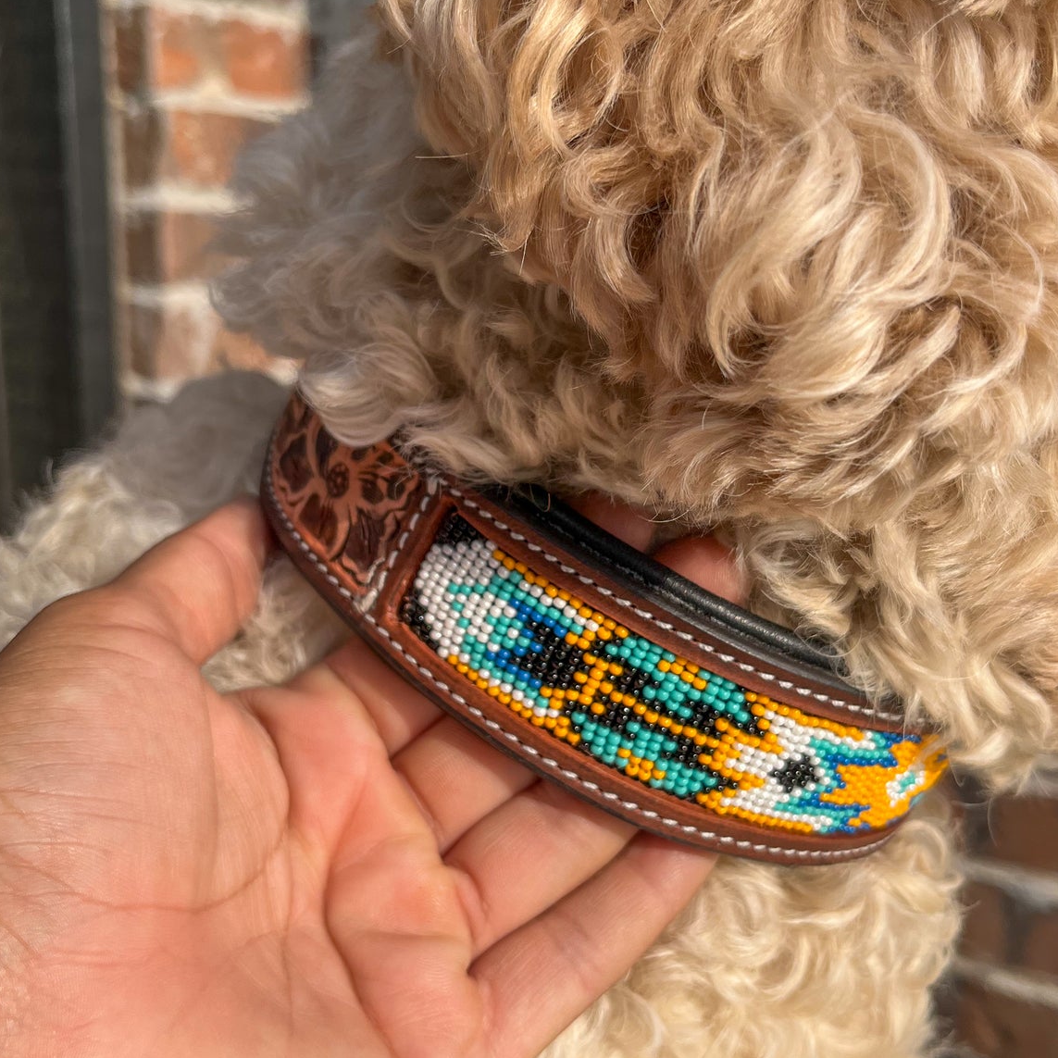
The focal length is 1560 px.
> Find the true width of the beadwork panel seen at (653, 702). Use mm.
24 millimeters
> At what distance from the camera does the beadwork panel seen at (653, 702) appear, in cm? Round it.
29 centimeters
